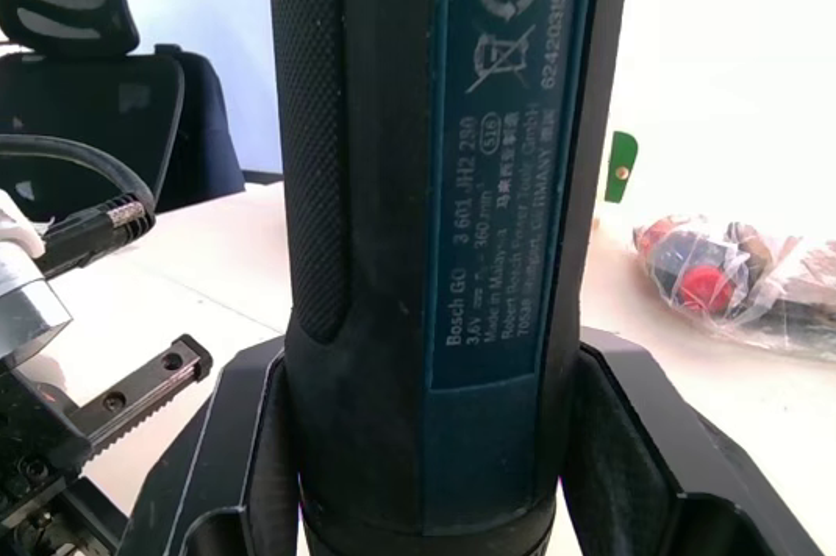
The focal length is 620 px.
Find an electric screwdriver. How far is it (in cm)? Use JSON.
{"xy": [430, 78], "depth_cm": 5.6}
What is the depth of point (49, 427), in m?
0.136
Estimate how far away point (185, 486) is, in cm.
6.4
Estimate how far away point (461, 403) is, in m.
0.068
